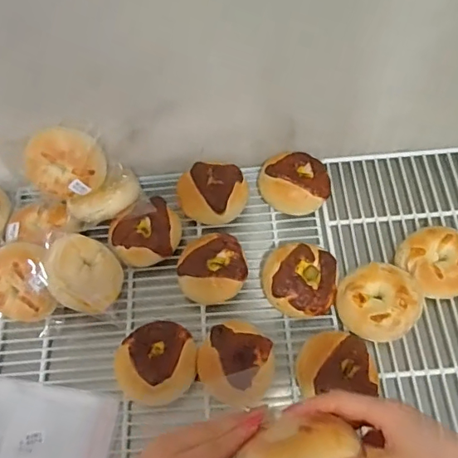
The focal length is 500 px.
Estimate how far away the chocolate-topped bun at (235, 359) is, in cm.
67.7
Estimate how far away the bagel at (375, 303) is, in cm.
71.6
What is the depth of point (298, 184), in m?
0.77
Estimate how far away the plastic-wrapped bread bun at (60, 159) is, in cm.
74.2
